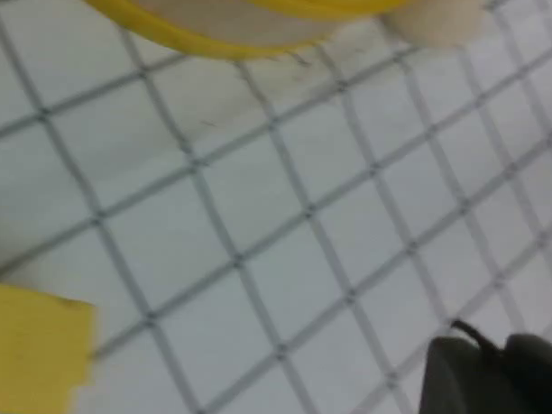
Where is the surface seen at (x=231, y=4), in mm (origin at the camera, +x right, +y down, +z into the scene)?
(-15, -69, 276)

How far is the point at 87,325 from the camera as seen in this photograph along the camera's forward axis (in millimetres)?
236

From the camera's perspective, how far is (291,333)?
1.075ft

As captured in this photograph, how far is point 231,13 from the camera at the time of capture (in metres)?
0.283

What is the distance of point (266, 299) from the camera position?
32.3 cm

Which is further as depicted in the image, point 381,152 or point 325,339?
point 381,152

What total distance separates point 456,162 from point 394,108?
0.049 meters

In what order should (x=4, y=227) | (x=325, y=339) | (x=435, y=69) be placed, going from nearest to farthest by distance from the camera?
1. (x=4, y=227)
2. (x=325, y=339)
3. (x=435, y=69)

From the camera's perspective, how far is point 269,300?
0.323 m

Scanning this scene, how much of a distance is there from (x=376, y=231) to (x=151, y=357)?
130 mm

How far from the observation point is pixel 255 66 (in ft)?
1.118

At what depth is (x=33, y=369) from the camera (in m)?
0.223

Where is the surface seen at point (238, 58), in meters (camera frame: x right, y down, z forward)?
(-0.015, -0.060, 0.330)

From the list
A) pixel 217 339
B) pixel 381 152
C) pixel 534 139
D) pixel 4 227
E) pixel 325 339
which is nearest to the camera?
pixel 4 227

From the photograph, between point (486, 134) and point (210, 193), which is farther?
point (486, 134)

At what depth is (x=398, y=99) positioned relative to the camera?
1.316 feet

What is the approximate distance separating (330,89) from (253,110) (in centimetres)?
4.9

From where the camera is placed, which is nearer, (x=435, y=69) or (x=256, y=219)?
(x=256, y=219)

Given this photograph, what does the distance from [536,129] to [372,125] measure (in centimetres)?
13.8

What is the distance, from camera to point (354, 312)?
0.352 metres

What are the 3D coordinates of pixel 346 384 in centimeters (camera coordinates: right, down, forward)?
(2.9, 7.3, 34.2)

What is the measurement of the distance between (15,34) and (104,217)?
0.230 ft

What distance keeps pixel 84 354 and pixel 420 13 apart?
0.237 meters
